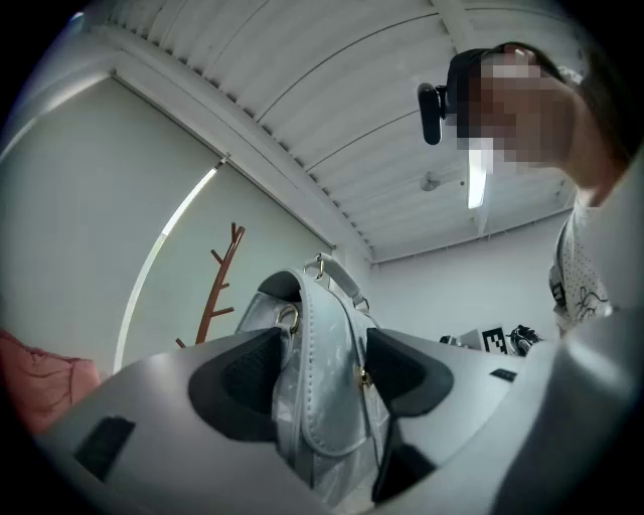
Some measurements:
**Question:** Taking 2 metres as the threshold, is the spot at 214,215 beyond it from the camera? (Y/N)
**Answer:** N

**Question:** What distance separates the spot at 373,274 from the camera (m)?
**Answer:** 2.76

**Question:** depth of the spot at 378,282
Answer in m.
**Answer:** 2.66

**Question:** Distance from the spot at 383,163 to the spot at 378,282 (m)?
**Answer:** 1.96

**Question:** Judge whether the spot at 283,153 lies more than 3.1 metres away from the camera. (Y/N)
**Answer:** N

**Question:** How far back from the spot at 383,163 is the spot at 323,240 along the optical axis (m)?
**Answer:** 0.71

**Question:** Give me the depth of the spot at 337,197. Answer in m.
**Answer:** 1.88

